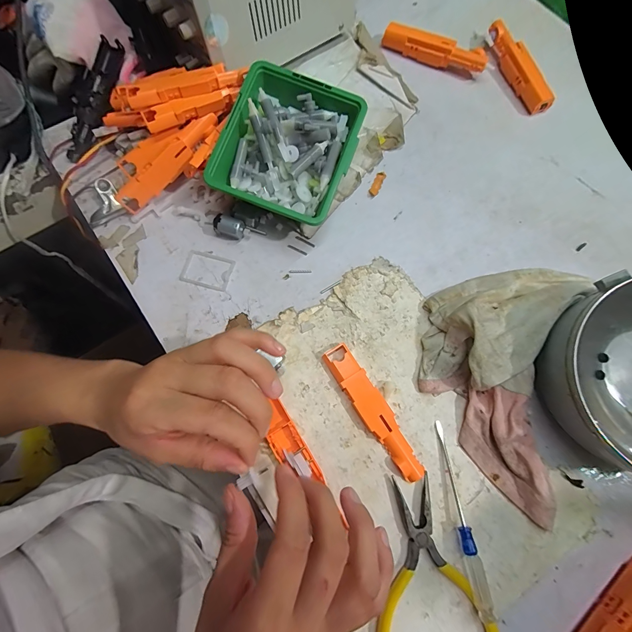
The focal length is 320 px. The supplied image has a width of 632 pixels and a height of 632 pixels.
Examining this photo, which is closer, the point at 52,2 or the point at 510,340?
the point at 510,340

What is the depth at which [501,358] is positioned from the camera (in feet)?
0.80

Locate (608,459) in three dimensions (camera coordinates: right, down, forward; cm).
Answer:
(22.7, 11.2, 24.7)

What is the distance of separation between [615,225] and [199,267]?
0.40 m

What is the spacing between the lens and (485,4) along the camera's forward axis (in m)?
0.39

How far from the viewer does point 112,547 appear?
279 mm

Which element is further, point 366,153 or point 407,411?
point 366,153

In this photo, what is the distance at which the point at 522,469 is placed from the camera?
0.24 m

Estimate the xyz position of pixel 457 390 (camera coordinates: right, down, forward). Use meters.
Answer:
(0.120, 0.063, 0.269)

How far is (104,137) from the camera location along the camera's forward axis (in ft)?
1.00

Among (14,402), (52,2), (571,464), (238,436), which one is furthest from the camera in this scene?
(52,2)

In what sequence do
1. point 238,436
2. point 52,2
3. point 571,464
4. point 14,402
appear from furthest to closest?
point 52,2 > point 571,464 > point 14,402 > point 238,436

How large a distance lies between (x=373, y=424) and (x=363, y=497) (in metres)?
0.06

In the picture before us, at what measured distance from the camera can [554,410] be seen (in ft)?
0.84

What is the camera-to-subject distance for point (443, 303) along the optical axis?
28.2 cm

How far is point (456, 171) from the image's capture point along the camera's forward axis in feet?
1.08

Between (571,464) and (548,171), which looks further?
(548,171)

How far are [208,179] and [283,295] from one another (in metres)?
0.12

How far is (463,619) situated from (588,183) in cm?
40.2

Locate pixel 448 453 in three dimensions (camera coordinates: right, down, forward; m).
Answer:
(0.107, 0.111, 0.256)

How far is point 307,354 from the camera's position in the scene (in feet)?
0.91

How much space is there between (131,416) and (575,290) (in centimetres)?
33.4

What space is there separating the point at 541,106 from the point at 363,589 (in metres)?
0.46
